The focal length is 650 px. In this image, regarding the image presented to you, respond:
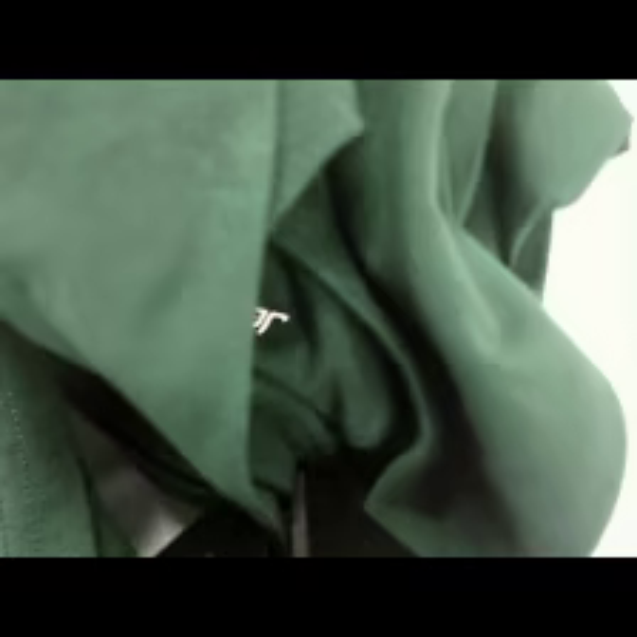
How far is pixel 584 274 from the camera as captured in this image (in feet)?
0.621

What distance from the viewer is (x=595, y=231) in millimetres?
189

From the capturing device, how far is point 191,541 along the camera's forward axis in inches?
5.37

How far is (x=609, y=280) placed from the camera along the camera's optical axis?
18.7cm

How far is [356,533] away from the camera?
0.454 ft

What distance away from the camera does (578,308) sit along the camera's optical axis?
0.188 meters

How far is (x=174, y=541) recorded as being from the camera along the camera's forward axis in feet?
0.449

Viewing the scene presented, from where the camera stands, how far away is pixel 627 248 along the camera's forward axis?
18.6 cm

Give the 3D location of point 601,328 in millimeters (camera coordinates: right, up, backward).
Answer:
(92, 7, -185)

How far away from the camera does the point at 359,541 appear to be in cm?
13.5
